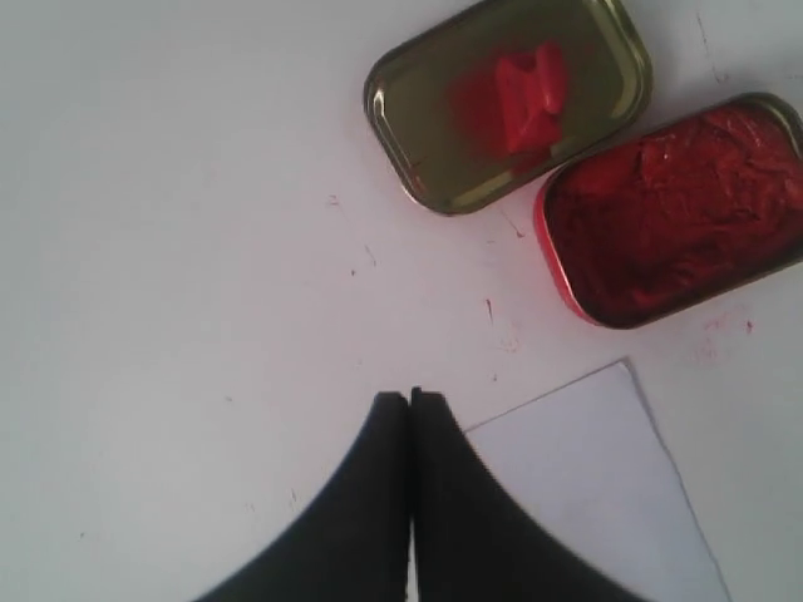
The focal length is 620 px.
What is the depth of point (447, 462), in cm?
8.9
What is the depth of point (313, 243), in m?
0.302
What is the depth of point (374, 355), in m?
0.301
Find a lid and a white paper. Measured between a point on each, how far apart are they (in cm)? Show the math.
Lid: pixel (515, 87), depth ≈ 28.8 cm
White paper: pixel (581, 457), depth ≈ 30.3 cm
Gap across the image ≈ 18.0 cm
Depth gap = 30.3 − 28.8 = 1.5 cm
Total distance = √(gap across the image² + depth gap²) = √(18.0² + 1.5²) = 18.1 cm
